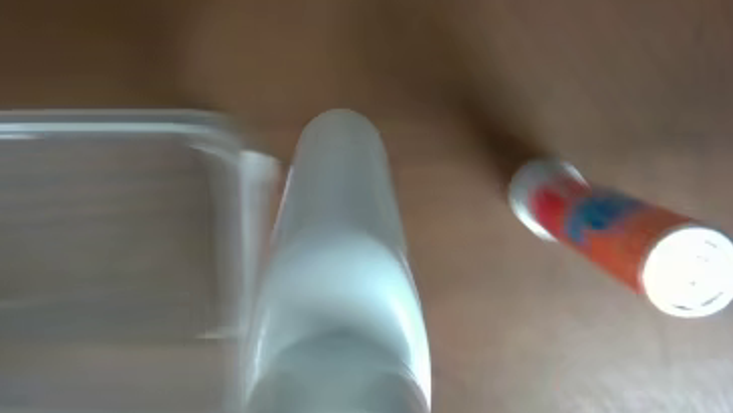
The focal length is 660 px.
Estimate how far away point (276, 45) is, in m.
0.32
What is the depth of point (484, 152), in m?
0.32
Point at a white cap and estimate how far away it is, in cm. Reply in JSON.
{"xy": [693, 268], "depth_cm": 19.3}
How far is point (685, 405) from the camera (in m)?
0.34
